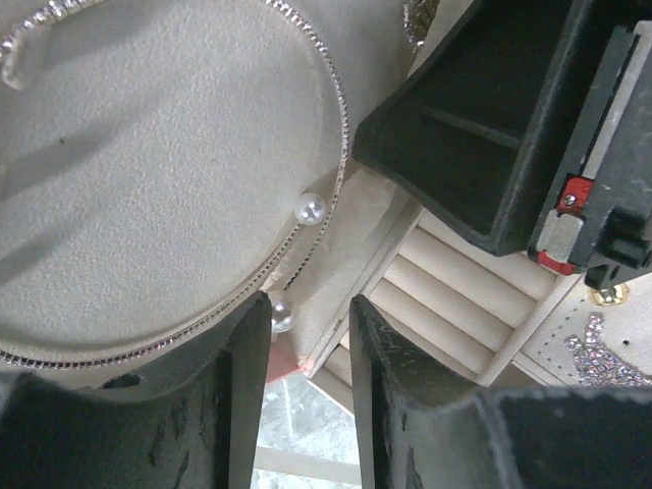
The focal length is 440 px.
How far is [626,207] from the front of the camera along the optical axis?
0.079m

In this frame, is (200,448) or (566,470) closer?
(566,470)

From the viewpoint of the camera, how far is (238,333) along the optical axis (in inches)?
4.03

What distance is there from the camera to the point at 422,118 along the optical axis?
132mm

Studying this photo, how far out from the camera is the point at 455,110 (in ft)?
0.403

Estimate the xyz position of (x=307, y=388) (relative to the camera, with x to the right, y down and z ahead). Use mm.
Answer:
(-13, 98, 298)

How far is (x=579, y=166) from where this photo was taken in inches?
3.47

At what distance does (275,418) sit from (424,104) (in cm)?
25.3

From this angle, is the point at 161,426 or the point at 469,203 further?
the point at 469,203

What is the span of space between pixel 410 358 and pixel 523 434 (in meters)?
0.059

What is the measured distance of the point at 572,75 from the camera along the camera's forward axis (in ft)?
0.275

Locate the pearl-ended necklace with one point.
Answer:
(310, 211)

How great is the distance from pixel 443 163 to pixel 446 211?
1.4cm

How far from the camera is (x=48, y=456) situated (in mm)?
35

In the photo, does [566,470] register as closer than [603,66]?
Yes

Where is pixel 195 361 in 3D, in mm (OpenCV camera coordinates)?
(-25, 23, 85)

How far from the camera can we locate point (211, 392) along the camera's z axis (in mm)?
72

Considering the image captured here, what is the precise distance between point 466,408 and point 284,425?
300mm
